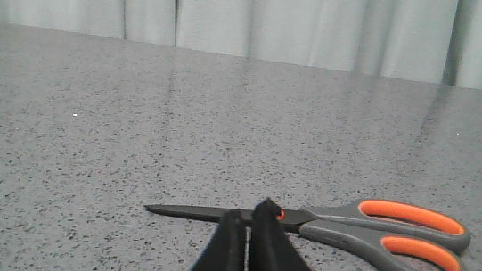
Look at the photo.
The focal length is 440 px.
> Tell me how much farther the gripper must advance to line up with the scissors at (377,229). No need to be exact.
5 in.
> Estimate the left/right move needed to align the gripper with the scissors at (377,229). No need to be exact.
Right 3 in.
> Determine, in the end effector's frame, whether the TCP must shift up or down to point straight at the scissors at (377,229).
Down.
